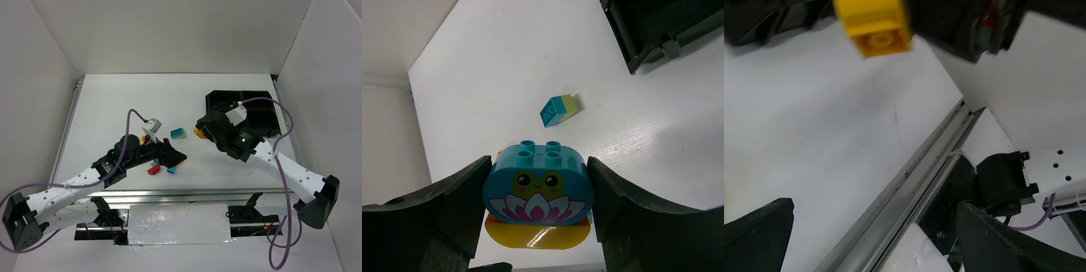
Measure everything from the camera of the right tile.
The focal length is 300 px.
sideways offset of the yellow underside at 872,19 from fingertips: 0.001 metres left
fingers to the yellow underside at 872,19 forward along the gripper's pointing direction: 0.076 metres
